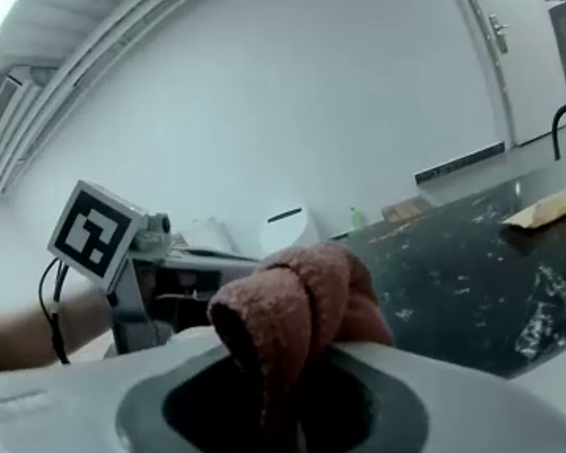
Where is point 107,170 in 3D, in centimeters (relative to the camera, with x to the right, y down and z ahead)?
(-197.3, -61.0, 225.4)

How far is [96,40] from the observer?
133.7 centimetres

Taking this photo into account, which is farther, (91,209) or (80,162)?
(80,162)

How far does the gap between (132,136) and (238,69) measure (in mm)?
1266

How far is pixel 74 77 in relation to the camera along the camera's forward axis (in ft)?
5.251

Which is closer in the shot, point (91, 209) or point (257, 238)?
point (91, 209)

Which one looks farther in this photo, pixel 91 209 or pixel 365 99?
pixel 365 99

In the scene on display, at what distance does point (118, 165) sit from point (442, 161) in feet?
10.497

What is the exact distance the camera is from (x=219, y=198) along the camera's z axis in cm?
220.0

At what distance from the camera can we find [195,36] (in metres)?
1.635

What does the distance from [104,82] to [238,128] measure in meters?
1.616

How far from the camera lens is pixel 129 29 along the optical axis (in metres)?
1.558

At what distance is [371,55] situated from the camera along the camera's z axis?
1.566 metres

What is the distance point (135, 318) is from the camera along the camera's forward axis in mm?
164

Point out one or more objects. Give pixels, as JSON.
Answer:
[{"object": "cloth", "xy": [293, 299]}]

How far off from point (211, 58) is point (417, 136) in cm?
186.4

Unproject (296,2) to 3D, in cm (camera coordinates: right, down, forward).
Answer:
(12.6, -178.9, 145.5)

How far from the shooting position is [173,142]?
203.5cm
